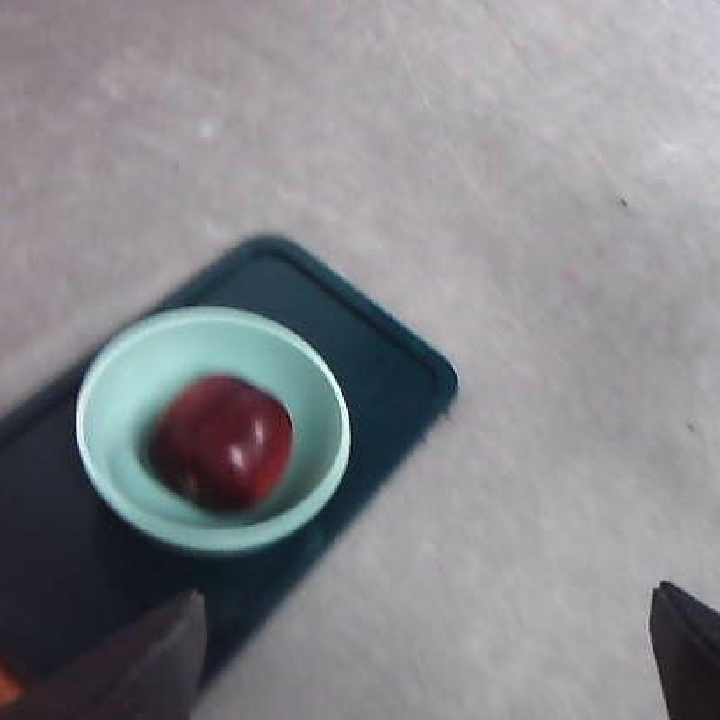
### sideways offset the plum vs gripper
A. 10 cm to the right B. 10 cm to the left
B.

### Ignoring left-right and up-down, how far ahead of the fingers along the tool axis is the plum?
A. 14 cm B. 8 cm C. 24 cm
C.

